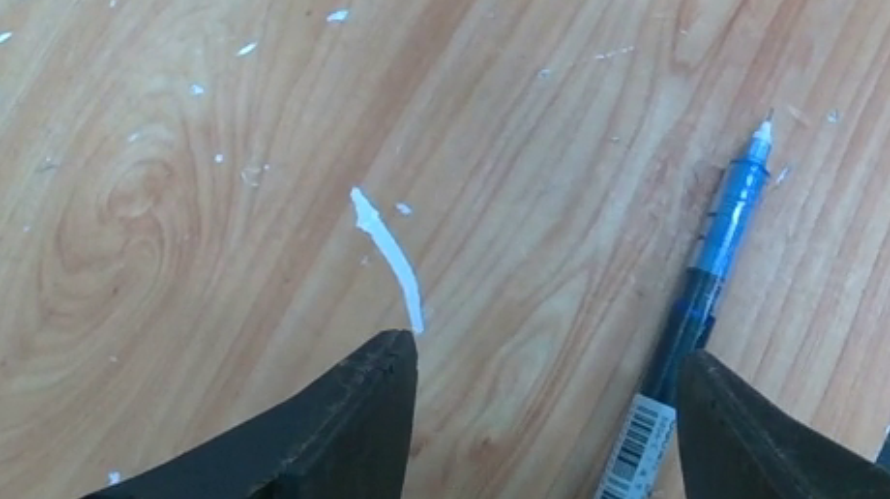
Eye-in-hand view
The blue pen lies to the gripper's right.
